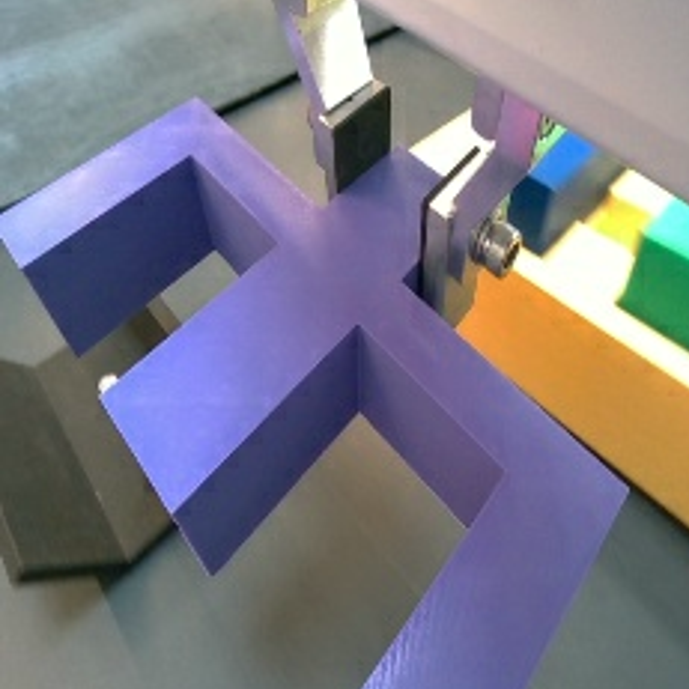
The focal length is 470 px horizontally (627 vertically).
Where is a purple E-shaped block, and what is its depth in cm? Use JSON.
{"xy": [323, 326], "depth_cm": 12.1}
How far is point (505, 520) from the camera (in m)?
0.098
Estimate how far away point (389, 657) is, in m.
0.087
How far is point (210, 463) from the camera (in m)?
0.103
